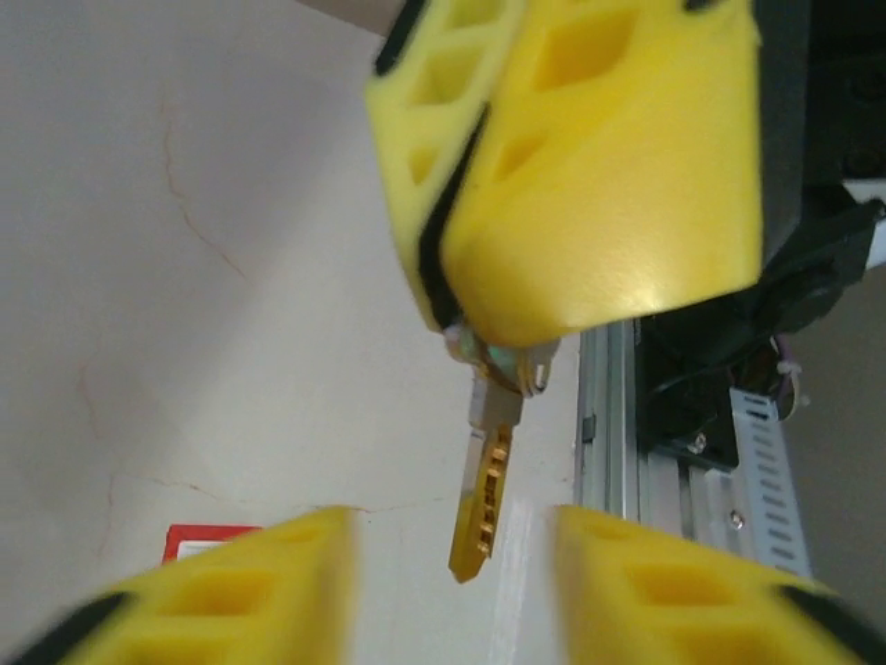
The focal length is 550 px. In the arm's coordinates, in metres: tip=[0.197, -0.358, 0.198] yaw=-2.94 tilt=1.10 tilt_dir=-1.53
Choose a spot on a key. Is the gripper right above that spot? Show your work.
Key: at (485, 493)
Going straight down, the gripper lands at: (452, 534)
Error right in the picture: about -0.003 m
Error up in the picture: about 0.000 m
Picture right, in the arm's axes = (cos(yaw), sin(yaw)) = (cos(-2.94), sin(-2.94)) = (-0.980, -0.200)
Picture up, in the arm's axes = (-sin(yaw), cos(yaw)) = (0.200, -0.980)
Move = error right * picture right + error up * picture up = -0.003 * (-0.980, -0.200) + 0.000 * (0.200, -0.980) = (0.003, 0.001) m
Goal = tip + move = (0.197, -0.358) + (0.003, 0.001) = (0.200, -0.357) m
Length of the move = sqrt(0.003^2 + 0.001^2) = 0.003 m
Lined up (within 0.02 m)? 0.003 < 0.02, so yes
